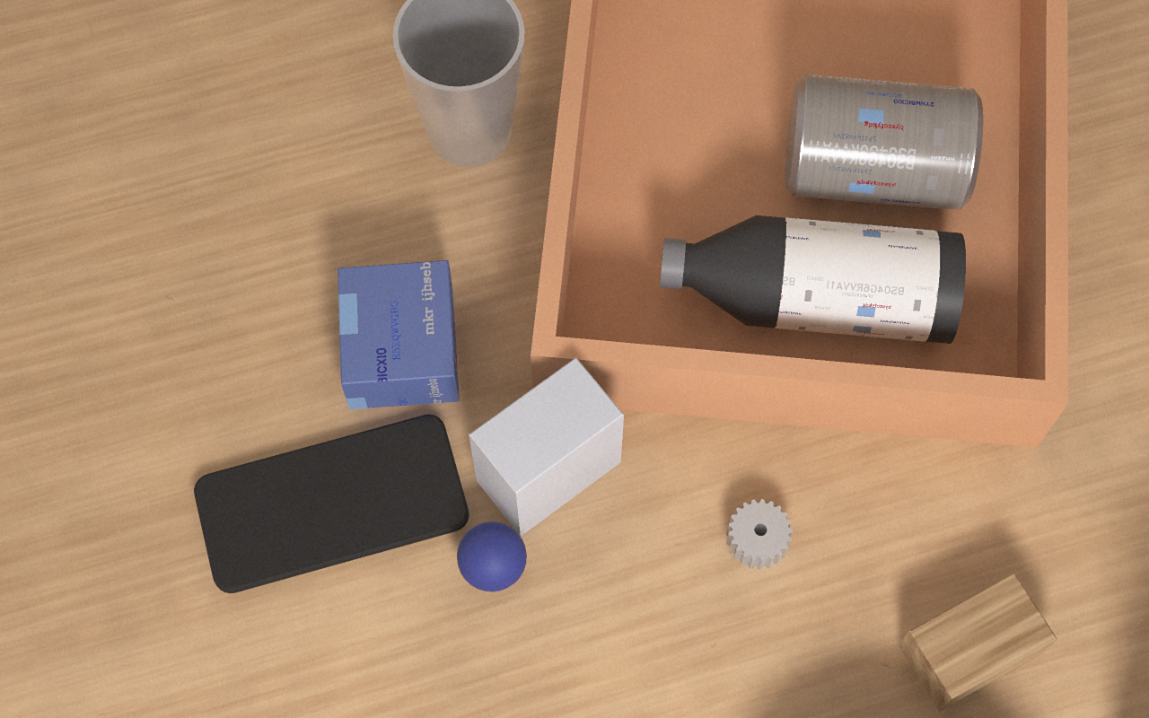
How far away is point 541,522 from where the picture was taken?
1065 millimetres

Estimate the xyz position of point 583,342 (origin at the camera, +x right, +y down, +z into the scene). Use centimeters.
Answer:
(0.5, -0.9, 102.5)

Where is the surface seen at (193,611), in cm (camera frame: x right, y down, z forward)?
(-21.9, 14.5, 104.6)

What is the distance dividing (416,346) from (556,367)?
0.282ft

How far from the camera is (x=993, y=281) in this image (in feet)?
3.666

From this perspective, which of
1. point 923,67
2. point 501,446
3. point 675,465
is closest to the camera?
point 501,446

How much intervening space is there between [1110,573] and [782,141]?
332 mm

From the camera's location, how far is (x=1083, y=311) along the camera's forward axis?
1113mm

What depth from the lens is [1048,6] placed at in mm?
1106

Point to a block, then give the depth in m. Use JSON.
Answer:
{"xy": [977, 642], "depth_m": 0.999}

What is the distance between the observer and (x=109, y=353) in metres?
1.105

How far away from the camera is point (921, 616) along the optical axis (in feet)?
3.424

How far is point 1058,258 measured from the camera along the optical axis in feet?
3.425

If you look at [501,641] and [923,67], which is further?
[923,67]

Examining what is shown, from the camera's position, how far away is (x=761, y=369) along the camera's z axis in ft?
3.344

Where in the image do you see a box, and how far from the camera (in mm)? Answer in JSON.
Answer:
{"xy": [398, 335], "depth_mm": 1061}

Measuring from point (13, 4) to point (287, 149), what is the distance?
0.214 metres

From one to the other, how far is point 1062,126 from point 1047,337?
0.136m

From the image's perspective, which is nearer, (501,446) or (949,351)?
(501,446)
